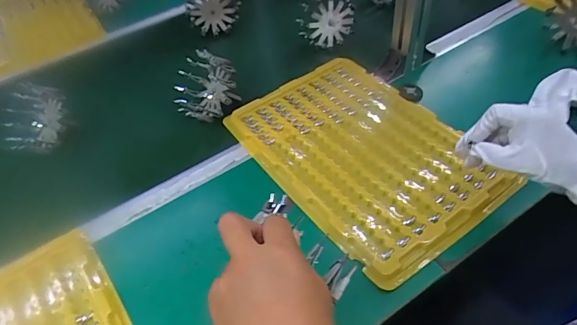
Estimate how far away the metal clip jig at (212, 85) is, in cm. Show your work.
Edges: (206, 49), (206, 121)
Actual size ≈ 11.9 cm
Size in pixels = 121 − 49 = 72 px
Focal length ≈ 410 px
Depth = focal length × actual size ÷ size in pixels = 410 × 11.9 ÷ 72 = 67.8 cm
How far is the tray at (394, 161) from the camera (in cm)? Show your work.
Edges: (299, 77), (457, 241)
Actual size ≈ 33.8 cm
Size in pixels = √((457 − 299)² + (241 − 77)²) = 228 px
Depth = focal length × actual size ÷ size in pixels = 410 × 33.8 ÷ 228 = 60.8 cm
